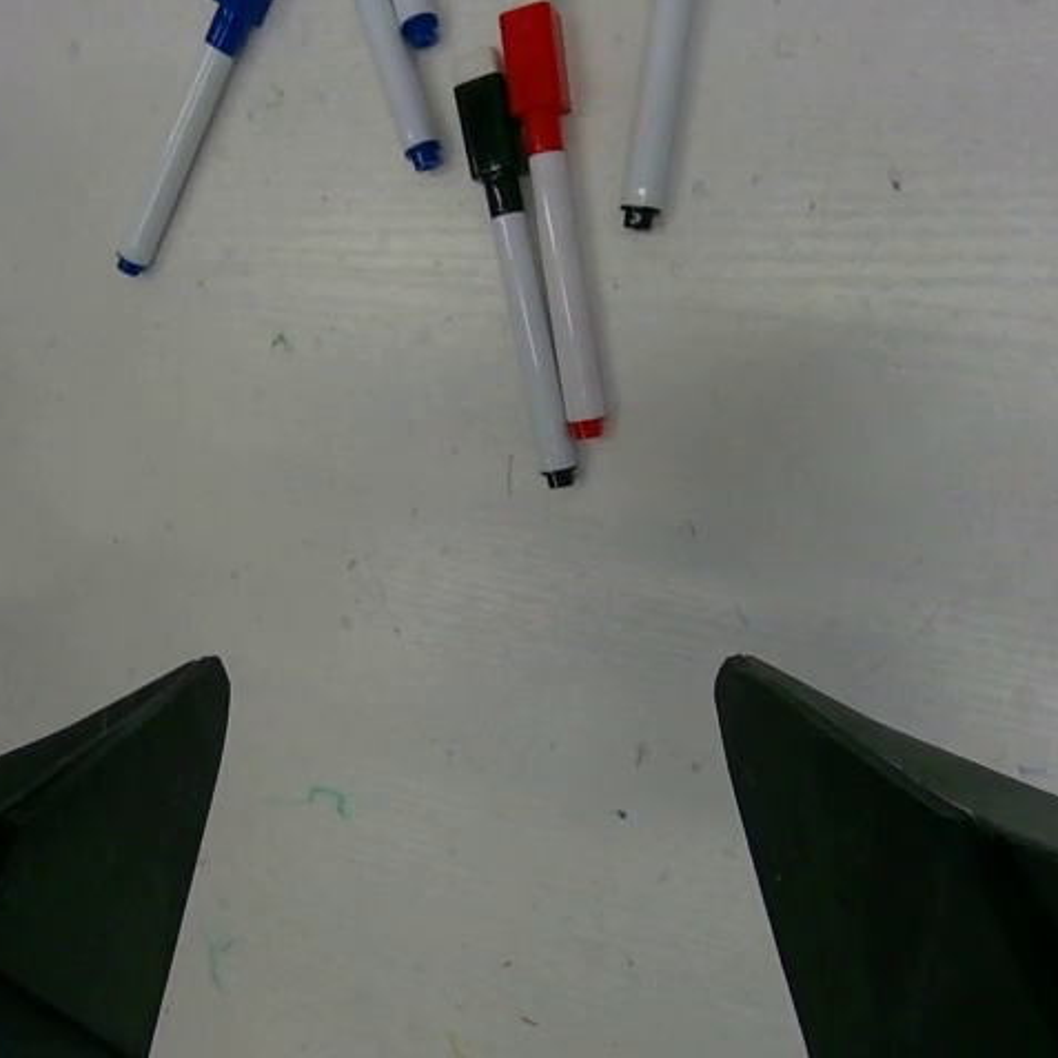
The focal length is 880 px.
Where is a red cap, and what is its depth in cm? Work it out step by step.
Position in the image: (533, 38)
Edges: (509, 81), (566, 73)
Size in pixels = √((566 − 509)² + (81 − 73)²) = 58 px
Actual size ≈ 1.4 cm
Distance = focal length × actual size / size in pixels = 880 × 1.4 / 58 = 21.2 cm
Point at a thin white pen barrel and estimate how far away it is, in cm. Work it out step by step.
Position in the image: (158, 202)
Edges: (133, 263), (220, 54)
Size in pixels = √((220 − 133)² + (263 − 54)²) = 226 px
Actual size ≈ 6.5 cm
Distance = focal length × actual size / size in pixels = 880 × 6.5 / 226 = 25.3 cm
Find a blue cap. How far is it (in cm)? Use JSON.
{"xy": [424, 27], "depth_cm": 22.2}
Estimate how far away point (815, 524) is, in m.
0.217
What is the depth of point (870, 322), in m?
0.203
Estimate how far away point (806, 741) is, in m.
0.112
